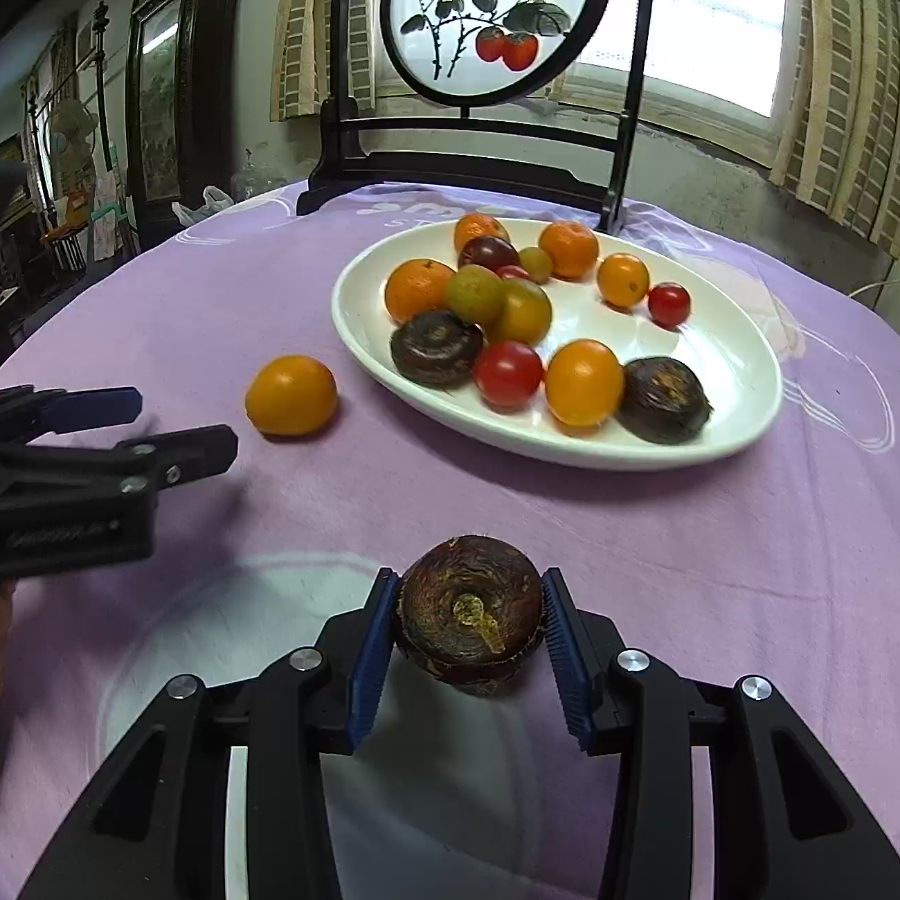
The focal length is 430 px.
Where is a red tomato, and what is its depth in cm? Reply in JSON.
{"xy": [509, 367], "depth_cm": 17.3}
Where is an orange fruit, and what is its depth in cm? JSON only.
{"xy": [293, 395], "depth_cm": 16.4}
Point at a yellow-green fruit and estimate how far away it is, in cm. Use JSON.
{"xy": [474, 292], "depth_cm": 17.4}
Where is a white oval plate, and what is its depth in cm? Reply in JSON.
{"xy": [720, 342], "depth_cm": 23.7}
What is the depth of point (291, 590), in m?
0.14
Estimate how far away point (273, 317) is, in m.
0.25
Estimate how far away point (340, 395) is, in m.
0.20
